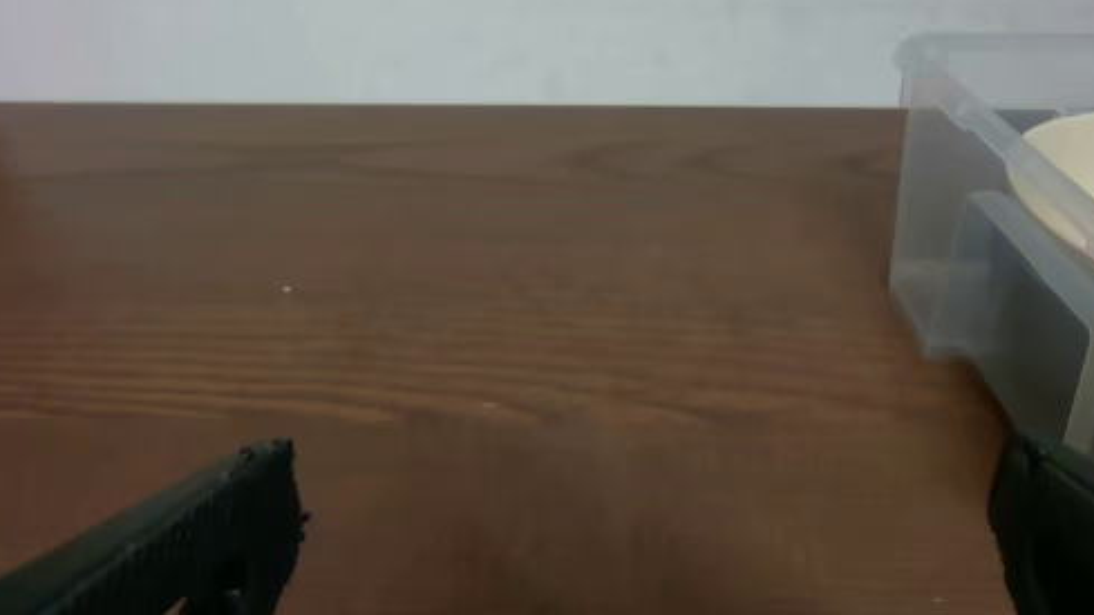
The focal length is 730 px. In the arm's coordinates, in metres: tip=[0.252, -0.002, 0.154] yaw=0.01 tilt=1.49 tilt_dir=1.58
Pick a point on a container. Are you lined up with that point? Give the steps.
Container: at (1036, 291)
Going straight down, the gripper lands: below the picture
Error right in the picture ≈ 0.156 m
Error up in the picture ≈ 0.153 m
Picture right, in the arm's axes = (cos(yaw), sin(yaw)) = (cos(0.01), sin(0.01)) = (1.000, 0.010)
Picture up, in the arm's axes = (-sin(yaw), cos(yaw)) = (-0.010, 1.000)
Move = error right * picture right + error up * picture up = 0.156 * (1.000, 0.010) + 0.153 * (-0.010, 1.000) = (0.154, 0.155) m
Target = tip + move = (0.252, -0.002) + (0.154, 0.155) = (0.406, 0.153) m
Distance to move = sqrt(0.154^2 + 0.155^2) = 0.218 m
Lined up (within 0.02 m)? 0.218 >= 0.02, so no
